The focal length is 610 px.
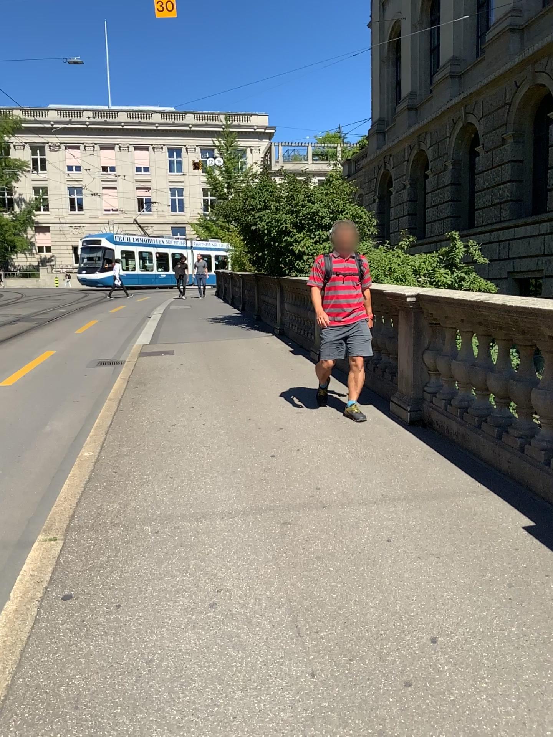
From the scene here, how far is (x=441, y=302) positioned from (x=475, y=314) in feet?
1.15

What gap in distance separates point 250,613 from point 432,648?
694 mm

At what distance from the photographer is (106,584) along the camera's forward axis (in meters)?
2.65

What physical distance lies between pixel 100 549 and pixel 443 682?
1.70 metres

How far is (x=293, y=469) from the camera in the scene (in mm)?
4008

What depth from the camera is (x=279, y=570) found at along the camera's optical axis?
8.96 feet

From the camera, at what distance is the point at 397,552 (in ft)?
9.28

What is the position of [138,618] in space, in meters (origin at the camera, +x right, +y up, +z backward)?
(-0.54, -0.98, -2.38)

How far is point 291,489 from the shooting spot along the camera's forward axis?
368 centimetres

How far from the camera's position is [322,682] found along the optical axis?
2.00m

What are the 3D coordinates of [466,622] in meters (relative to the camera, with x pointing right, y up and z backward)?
(0.71, -0.95, -2.29)

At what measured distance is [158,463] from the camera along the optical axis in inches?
161

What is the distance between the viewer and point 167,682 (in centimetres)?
203

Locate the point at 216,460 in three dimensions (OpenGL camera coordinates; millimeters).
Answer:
(-420, -642, -4180)

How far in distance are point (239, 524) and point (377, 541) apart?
0.73 metres

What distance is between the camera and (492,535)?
295 centimetres

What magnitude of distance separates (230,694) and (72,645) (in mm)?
663
